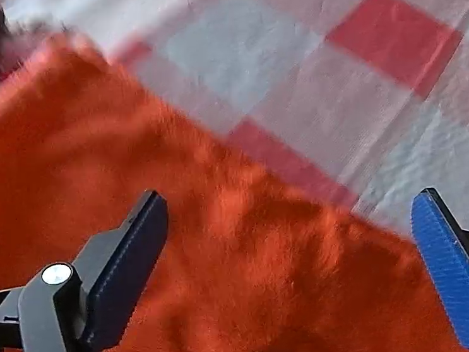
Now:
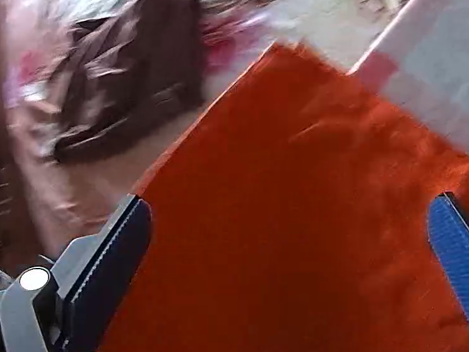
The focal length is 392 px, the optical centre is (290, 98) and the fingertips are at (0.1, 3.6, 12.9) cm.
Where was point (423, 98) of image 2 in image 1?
[176, 79]
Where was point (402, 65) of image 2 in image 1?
[158, 48]
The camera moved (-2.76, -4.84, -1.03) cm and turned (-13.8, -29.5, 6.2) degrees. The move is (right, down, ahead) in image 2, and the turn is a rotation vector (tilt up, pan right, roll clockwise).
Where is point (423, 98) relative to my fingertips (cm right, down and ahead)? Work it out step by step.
Match in image 1: (176, 79)
Lens distortion: small
With the camera's turn undone = (176, 79) rotated by (13.8, 29.5, -6.2) degrees = (376, -18)
Disparity in y = -18 - 98 = -116 px
Pixels from centre = -18 - 98 = -116 px
Depth = (focal length * move down - pixels from centre * move ahead) / disparity = (392 * (-4.84) - (-116) * (-1.03)) / (-116) = (-1897.28 - 119.48) / (-116) = -2016.76 / (-116) = 17.4 cm
Right of the camera ≈ 6.2 cm
Down from the camera ≈ 0.0 cm
Offset = (right, down, depth) - fingertips = (6.2, 0.0, 17.4) - (0.1, 3.6, 12.9) = (6.1, -3.6, 4.5) cm
If I closed now, would that point be between the fingertips? no
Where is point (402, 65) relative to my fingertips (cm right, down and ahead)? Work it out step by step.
Match in image 1: (158, 48)
Lens distortion: small
With the camera's turn undone = (158, 48) rotated by (13.8, 29.5, -6.2) degrees = (354, -47)
Disparity in y = -47 - 65 = -112 px
Pixels from centre = -47 - 98 = -145 px
Depth = (focal length * move down - pixels from centre * move ahead) / disparity = (392 * (-4.84) - (-145) * (-1.03)) / (-112) = (-1897.28 - 149.35) / (-112) = -2046.63 / (-112) = 18.3 cm
Right of the camera ≈ 5.4 cm
Down from the camera ≈ -1.6 cm
Offset = (right, down, depth) - fingertips = (5.4, -1.6, 18.3) - (0.1, 3.6, 12.9) = (5.3, -5.2, 5.4) cm
If I closed now, would that point be between the fingertips? no
